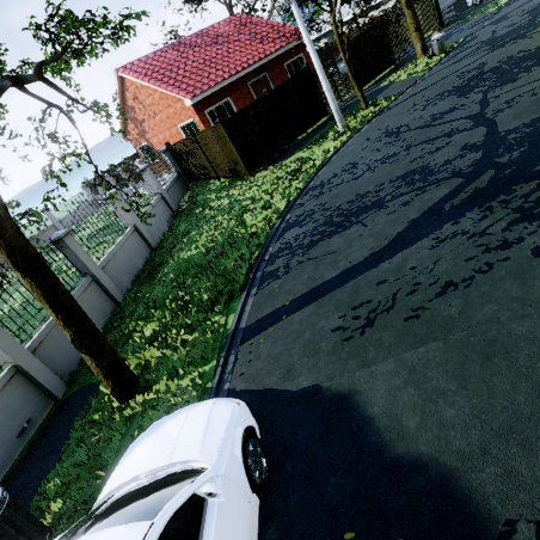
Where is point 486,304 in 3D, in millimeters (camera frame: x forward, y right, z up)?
(4765, 2831, -443)

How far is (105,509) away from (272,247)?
6.87 meters

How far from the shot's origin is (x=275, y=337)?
6536mm

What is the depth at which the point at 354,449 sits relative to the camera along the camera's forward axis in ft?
13.4

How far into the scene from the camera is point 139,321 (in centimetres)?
930

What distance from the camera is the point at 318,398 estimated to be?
4932 mm

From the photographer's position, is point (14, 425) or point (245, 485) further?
point (14, 425)

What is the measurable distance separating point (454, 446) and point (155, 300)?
27.0ft

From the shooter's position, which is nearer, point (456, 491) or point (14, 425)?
point (456, 491)

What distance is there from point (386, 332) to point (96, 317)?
8466 mm

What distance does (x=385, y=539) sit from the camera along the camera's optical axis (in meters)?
3.22

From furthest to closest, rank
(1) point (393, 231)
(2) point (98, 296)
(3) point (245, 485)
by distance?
(2) point (98, 296) → (1) point (393, 231) → (3) point (245, 485)

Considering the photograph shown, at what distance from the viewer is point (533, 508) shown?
2.84 m

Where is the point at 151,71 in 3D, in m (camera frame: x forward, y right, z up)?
(22.85, -6.69, 11.35)

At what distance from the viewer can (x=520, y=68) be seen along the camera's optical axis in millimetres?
11715

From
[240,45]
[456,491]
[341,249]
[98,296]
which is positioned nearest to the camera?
[456,491]

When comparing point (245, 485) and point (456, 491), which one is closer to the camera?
point (456, 491)

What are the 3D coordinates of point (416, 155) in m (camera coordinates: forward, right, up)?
(10.04, 3.93, 3.04)

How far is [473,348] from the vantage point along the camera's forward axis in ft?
14.2

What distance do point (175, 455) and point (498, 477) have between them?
3113 millimetres

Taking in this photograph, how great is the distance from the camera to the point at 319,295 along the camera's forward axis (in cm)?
690

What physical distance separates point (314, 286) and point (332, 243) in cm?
150

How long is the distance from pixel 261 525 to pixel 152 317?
6.34m
